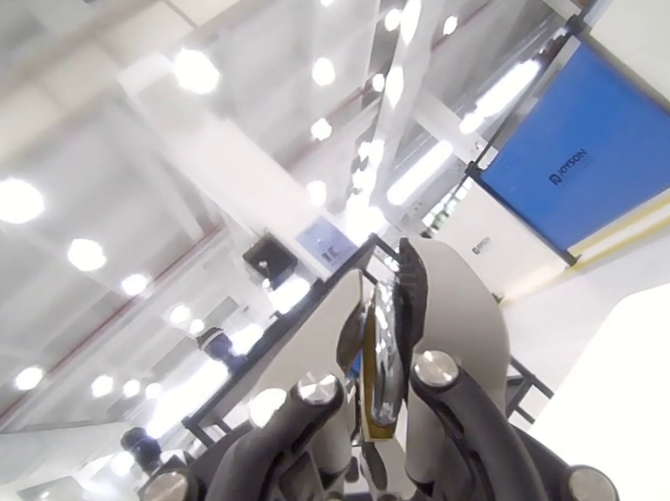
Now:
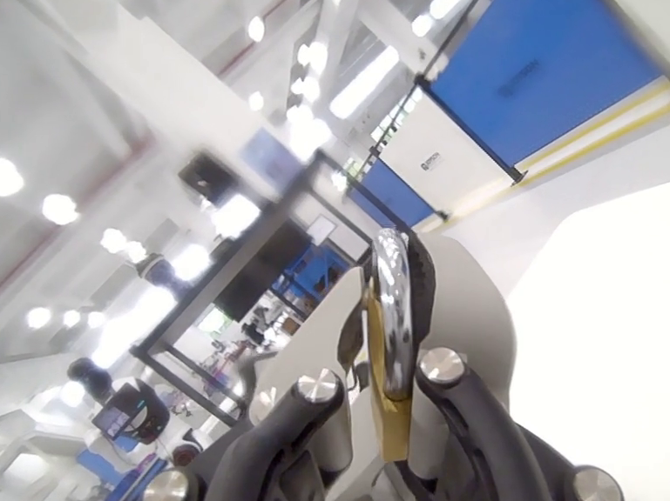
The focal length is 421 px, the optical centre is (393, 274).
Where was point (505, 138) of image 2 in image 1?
[558, 222]
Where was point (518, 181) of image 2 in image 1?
[572, 265]
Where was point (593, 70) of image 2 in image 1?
[643, 157]
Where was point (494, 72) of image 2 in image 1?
[542, 161]
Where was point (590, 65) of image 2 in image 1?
[639, 152]
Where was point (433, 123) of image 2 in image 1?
[484, 210]
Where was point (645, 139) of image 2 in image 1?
out of view
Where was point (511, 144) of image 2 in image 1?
[564, 229]
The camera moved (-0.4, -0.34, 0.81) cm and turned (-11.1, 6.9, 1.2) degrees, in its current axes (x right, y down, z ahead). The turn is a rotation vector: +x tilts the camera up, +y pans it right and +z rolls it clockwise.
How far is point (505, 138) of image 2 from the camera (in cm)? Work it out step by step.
In image 1: (558, 222)
Lens distortion: small
With the camera's turn undone = (558, 222) rotated by (11.1, -6.9, -1.2) degrees = (506, 137)
Parallax in x = 506 - 505 = 1 px, too small to triangulate
Depth by eye ≈ 318.0 cm
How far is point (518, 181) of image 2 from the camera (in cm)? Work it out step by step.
In image 1: (572, 265)
Lens distortion: small
With the camera's turn undone = (572, 265) rotated by (11.1, -6.9, -1.2) degrees = (517, 181)
Parallax in x = 517 - 518 = -1 px, too small to triangulate
Depth by eye ≈ 331.6 cm
